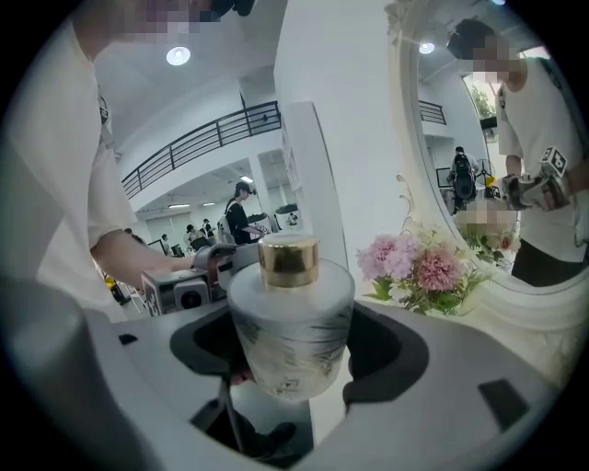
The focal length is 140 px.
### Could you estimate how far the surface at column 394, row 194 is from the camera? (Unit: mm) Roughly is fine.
381 mm

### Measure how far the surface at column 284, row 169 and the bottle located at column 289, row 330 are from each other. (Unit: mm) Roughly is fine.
4957 mm

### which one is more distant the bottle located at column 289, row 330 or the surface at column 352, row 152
the surface at column 352, row 152

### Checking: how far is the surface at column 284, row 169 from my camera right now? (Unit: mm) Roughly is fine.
4461 mm

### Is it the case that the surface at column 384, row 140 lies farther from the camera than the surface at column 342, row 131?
no

